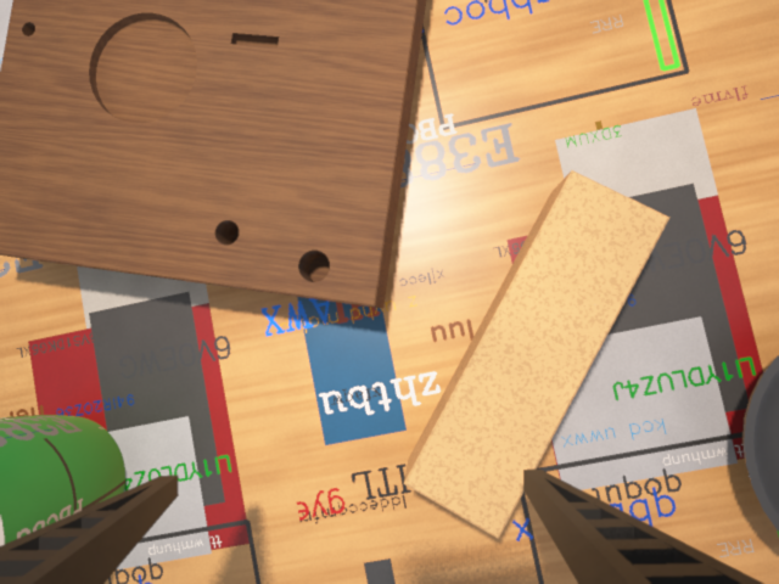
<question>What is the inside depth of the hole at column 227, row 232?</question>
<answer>1.7 centimeters</answer>
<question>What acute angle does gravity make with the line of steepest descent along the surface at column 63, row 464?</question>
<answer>4°</answer>
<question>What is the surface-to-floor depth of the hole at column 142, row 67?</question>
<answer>0.4 centimeters</answer>
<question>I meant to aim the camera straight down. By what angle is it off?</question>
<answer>6°</answer>
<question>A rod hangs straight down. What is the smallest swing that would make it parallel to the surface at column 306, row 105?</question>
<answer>90°</answer>
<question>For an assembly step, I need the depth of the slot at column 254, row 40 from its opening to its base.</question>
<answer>0.5 centimeters</answer>
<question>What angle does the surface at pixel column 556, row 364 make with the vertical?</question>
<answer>90°</answer>
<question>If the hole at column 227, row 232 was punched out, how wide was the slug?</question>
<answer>0.9 centimeters</answer>
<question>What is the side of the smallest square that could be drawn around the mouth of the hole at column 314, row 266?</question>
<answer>1.2 centimeters</answer>
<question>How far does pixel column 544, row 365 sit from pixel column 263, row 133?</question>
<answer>13.2 centimeters</answer>
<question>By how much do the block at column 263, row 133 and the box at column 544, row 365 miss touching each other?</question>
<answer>3.9 centimeters</answer>
